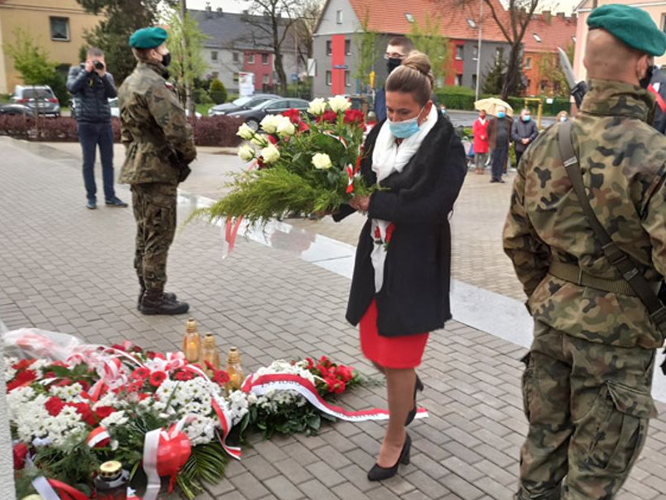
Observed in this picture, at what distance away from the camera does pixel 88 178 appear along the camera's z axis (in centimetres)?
1160

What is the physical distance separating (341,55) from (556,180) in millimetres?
63142

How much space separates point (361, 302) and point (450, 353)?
219 centimetres

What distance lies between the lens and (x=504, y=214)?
12.7 m

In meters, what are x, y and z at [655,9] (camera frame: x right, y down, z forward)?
(20.32, -15.17, 42.58)

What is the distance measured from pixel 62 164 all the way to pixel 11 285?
433 inches

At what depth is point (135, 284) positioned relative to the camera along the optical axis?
24.6 feet

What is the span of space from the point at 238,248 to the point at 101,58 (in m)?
4.09

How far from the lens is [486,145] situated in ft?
58.4

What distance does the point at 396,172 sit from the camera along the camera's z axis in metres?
3.46

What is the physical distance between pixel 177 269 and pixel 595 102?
6.43m

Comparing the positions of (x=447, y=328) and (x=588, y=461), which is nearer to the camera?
(x=588, y=461)

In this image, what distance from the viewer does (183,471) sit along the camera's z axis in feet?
12.6

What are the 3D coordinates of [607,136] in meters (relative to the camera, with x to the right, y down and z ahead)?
(0.95, -0.39, 2.36)

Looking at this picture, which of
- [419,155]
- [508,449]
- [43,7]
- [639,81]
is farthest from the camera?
[43,7]

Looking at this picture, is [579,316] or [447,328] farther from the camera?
[447,328]

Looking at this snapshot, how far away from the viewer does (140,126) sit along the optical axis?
6.00 metres

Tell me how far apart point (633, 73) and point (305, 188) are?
5.49ft

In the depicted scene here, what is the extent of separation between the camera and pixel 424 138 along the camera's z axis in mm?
3423

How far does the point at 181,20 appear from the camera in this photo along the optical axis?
909 inches

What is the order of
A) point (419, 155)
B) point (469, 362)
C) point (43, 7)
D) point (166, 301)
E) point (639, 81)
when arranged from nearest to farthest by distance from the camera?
point (639, 81) < point (419, 155) < point (469, 362) < point (166, 301) < point (43, 7)

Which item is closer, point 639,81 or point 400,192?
point 639,81

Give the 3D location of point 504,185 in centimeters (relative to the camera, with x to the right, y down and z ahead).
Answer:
(429, -162, 1709)
